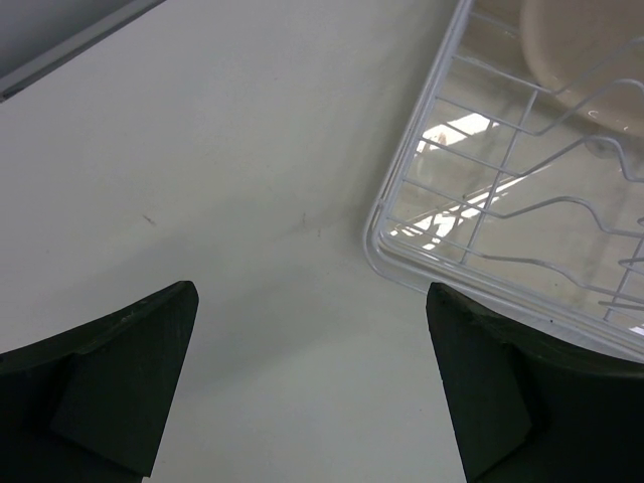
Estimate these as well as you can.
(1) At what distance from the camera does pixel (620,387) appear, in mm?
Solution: Roughly 51 millimetres
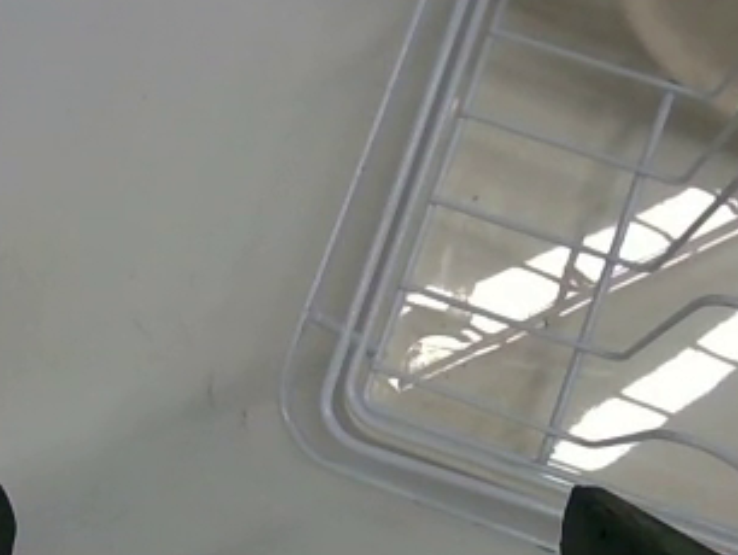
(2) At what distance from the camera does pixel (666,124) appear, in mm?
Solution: Roughly 354 millimetres
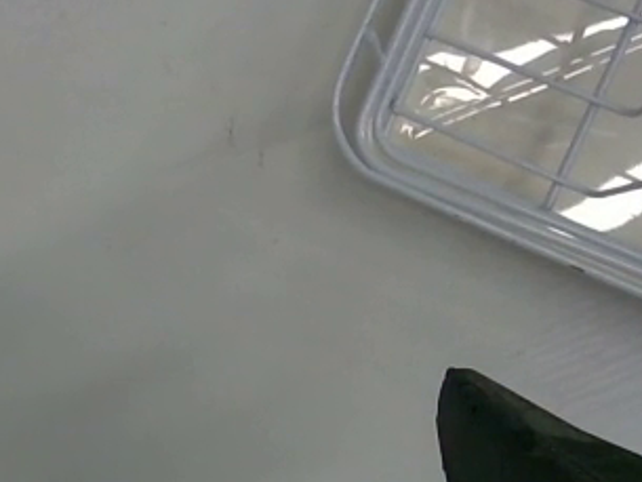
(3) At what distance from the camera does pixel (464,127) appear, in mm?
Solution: Roughly 327 millimetres
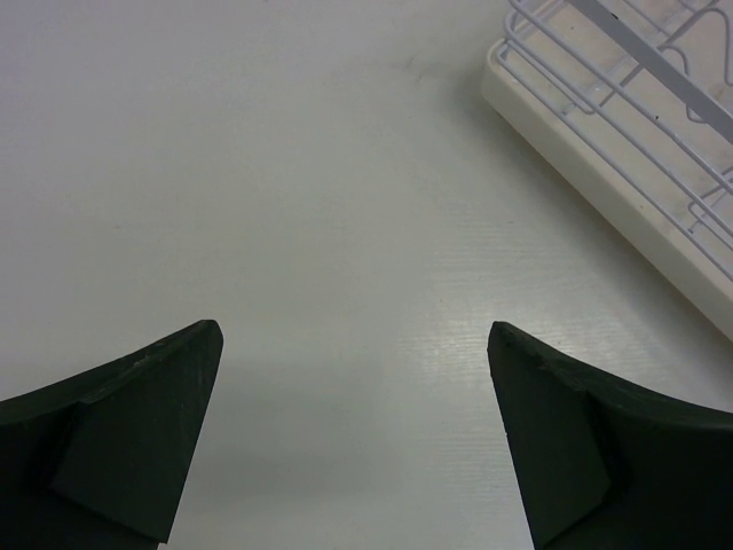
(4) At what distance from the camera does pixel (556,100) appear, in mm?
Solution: Roughly 319 millimetres
